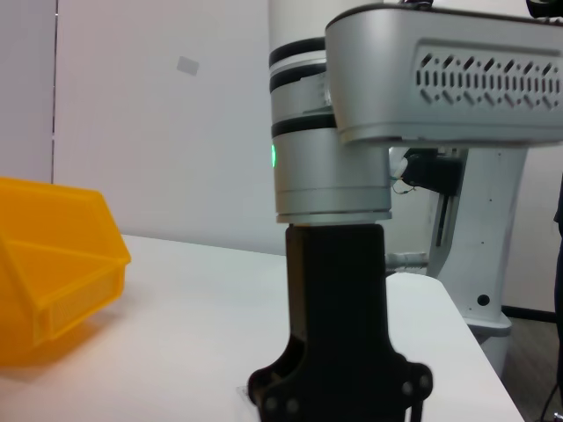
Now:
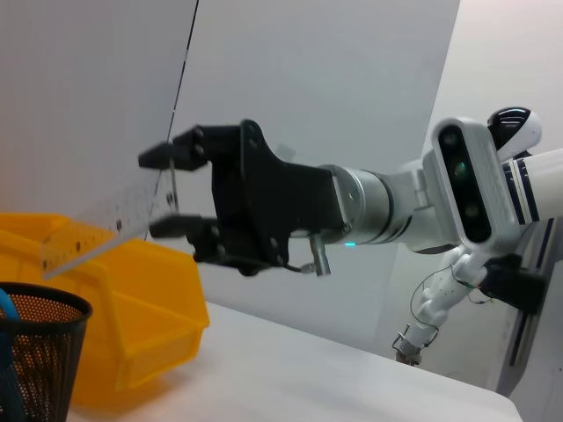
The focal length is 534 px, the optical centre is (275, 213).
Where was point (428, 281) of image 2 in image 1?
hidden
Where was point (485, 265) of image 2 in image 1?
[405, 156]
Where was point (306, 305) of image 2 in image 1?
[235, 223]
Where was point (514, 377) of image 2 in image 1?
[441, 257]
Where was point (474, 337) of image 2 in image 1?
[402, 225]
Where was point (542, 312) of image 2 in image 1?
[461, 193]
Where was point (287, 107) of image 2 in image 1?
[181, 14]
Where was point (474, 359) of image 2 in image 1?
[404, 245]
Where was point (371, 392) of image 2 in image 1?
hidden
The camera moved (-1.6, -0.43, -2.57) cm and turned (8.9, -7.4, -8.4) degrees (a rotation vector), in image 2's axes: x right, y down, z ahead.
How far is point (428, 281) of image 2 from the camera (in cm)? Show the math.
Match in image 1: hidden, so can't triangulate
Depth ≈ 210.1 cm
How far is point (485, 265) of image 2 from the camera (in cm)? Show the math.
Match in image 1: (405, 156)
Lens distortion: small
Without the rotation = (405, 156) rotated by (-8.9, 7.4, 8.4) degrees = (482, 264)
Parallax in x = 482 - 485 = -3 px, too small to triangulate
Depth ≈ 196.6 cm
